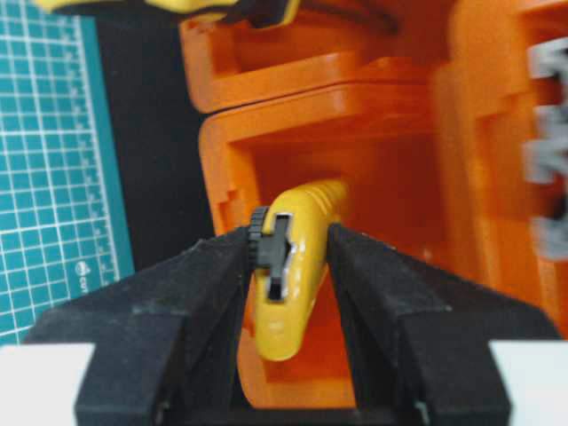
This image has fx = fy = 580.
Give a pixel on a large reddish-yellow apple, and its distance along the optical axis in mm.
I can't tell, because I don't see any large reddish-yellow apple.
